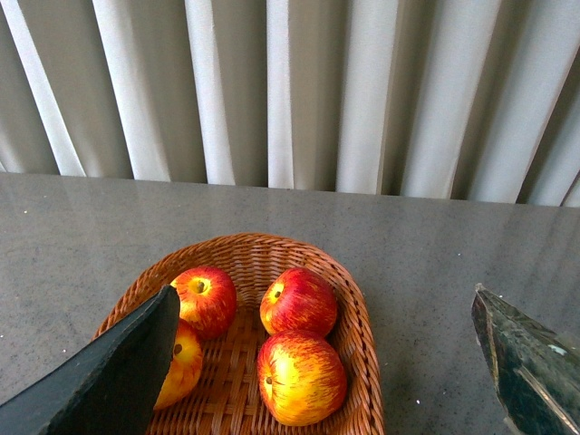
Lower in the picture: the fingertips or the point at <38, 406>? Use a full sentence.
In the picture, the point at <38, 406> appears lower than the fingertips.
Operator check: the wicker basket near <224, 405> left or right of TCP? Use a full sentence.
To center on the wicker basket near <224, 405>, the arm must translate left.
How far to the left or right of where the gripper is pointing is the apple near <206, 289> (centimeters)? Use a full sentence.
The left/right displacement of the apple near <206, 289> relative to the tool tip is 8.8 cm to the left.
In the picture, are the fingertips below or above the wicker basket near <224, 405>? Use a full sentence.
In the picture, the fingertips are above the wicker basket near <224, 405>.
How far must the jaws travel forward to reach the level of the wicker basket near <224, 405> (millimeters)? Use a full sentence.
Along where the gripper points, the separation between its tips and the wicker basket near <224, 405> is 112 mm.
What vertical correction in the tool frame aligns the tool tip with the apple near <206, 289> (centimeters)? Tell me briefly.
It's 16.1 cm down in the gripper's frame.
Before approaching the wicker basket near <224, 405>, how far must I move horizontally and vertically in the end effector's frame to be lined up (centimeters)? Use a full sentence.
Move the gripper 6.5 cm to the left and 22.3 cm down.
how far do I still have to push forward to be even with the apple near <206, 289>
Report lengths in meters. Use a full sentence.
To be level with the apple near <206, 289>, the gripper must still advance 0.192 m.
